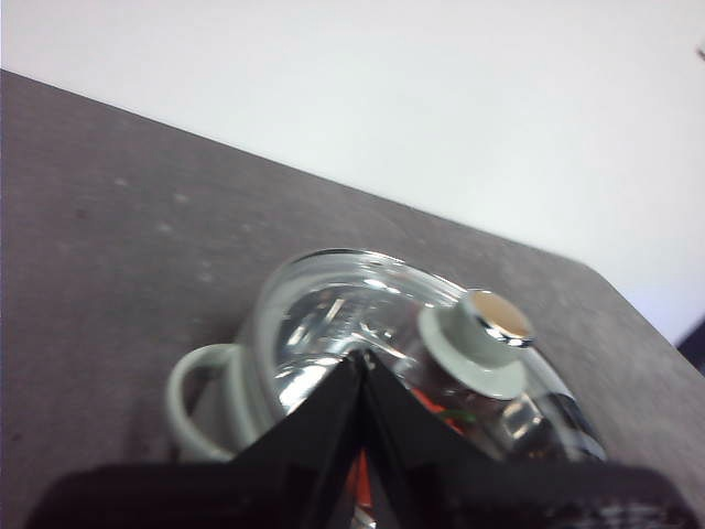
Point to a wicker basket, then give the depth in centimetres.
Can't see any wicker basket.
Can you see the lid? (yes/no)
Yes.
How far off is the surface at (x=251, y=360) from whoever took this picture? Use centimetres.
24.7 centimeters.
